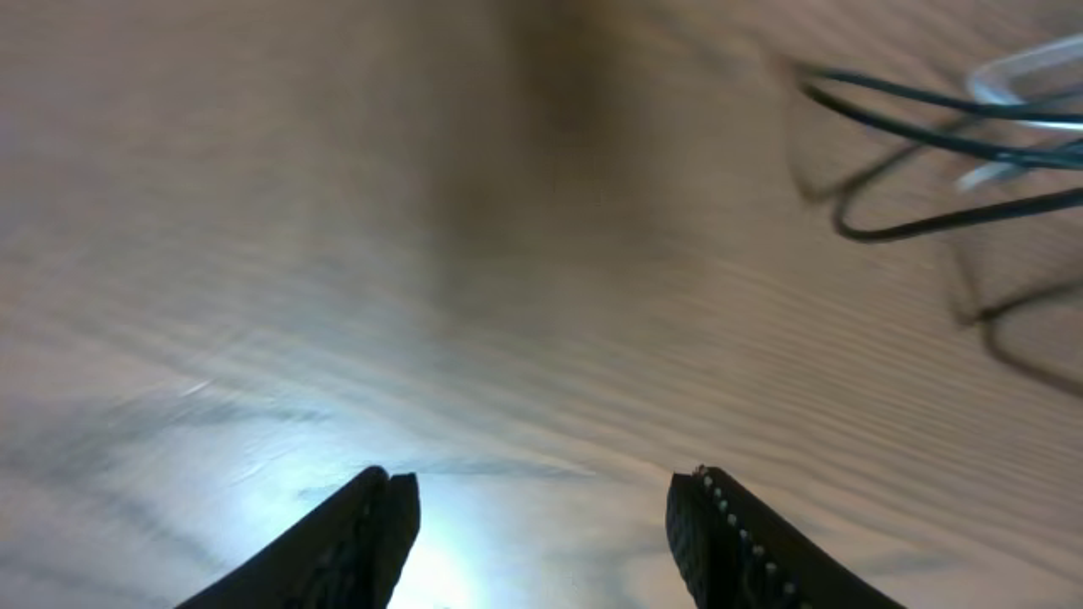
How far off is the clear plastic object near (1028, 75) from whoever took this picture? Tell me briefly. Looks like 10.8 inches.
